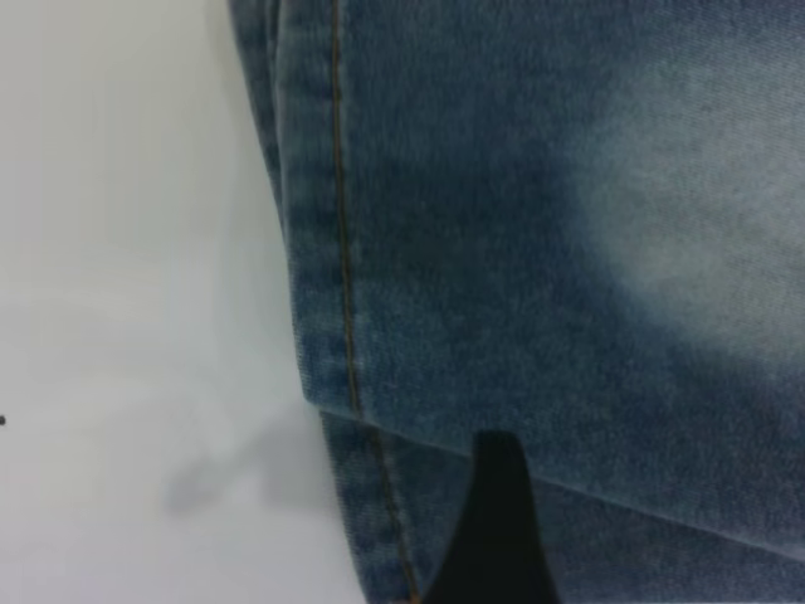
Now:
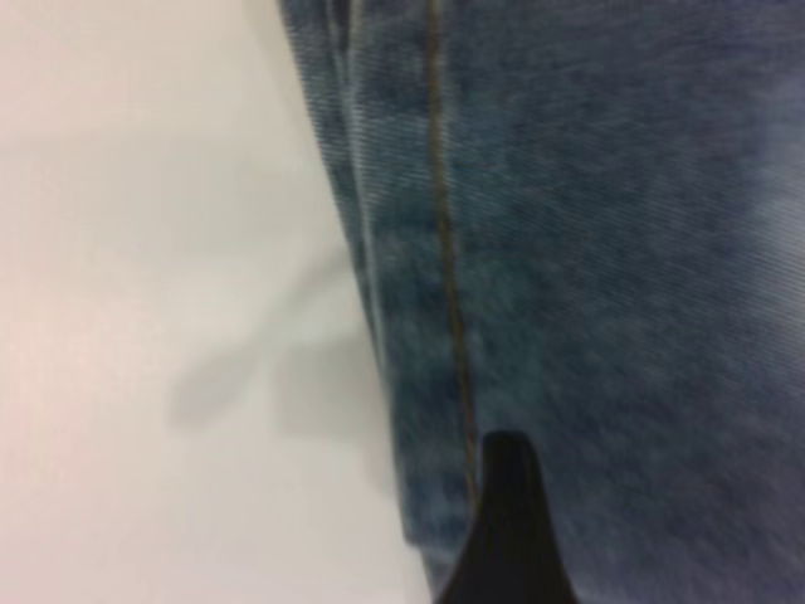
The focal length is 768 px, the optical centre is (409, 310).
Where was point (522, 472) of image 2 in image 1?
on the gripper
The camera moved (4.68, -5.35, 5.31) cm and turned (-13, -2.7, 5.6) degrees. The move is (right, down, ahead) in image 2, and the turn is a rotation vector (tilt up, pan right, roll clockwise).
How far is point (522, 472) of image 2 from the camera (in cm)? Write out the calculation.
Same point in image 1: it moves with the camera, so can't triangulate
Depth ≈ 11.0 cm
